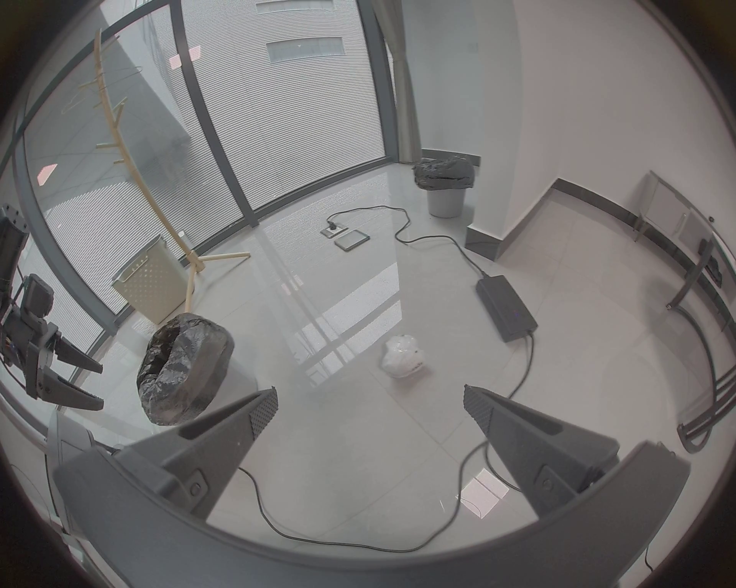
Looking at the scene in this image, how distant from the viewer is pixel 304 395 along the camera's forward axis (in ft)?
1.521

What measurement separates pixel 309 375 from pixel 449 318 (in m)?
0.420

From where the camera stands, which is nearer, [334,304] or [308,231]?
[334,304]

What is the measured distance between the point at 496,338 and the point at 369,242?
0.628 meters

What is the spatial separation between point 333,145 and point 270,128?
1.814 feet

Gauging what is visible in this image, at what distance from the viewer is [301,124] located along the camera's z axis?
3.945 ft

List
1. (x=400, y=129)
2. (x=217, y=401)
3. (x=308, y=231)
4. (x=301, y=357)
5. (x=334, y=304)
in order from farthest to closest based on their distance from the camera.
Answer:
(x=400, y=129) > (x=308, y=231) > (x=334, y=304) > (x=301, y=357) > (x=217, y=401)

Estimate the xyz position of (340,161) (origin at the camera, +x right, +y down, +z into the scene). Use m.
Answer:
(-0.250, -1.178, 1.567)

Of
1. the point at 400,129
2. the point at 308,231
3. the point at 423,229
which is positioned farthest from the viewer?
the point at 400,129

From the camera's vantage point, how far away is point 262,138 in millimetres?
1098

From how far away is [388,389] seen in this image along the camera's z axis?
44.4cm

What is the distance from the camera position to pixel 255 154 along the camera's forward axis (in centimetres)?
113.2

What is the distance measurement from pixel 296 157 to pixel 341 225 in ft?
2.881

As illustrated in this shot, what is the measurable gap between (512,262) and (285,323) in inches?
33.39

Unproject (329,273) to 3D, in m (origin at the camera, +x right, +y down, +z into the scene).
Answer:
(-0.152, -0.078, 0.769)

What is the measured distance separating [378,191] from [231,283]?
3.536 ft

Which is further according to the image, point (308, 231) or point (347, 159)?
point (347, 159)

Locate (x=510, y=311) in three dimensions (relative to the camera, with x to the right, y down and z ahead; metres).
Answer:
(0.383, 0.049, 0.462)

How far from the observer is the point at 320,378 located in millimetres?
492

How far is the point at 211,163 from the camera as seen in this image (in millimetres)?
995

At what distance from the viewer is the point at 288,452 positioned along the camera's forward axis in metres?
0.368

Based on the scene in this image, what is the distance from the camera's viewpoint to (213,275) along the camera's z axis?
0.969m

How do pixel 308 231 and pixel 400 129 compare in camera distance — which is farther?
pixel 400 129
